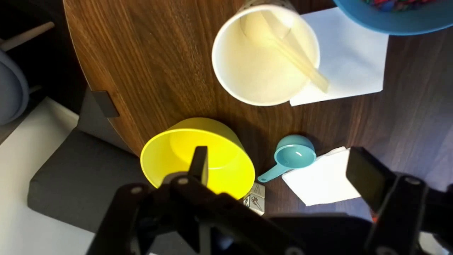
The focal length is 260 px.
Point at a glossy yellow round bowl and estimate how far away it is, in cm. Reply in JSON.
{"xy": [167, 152], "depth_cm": 44.5}
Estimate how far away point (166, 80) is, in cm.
37.6
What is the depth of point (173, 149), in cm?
45.7
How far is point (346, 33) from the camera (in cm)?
30.8
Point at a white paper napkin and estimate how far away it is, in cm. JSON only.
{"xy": [353, 45], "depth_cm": 31.6}
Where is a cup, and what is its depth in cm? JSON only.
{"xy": [294, 155], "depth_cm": 40.9}
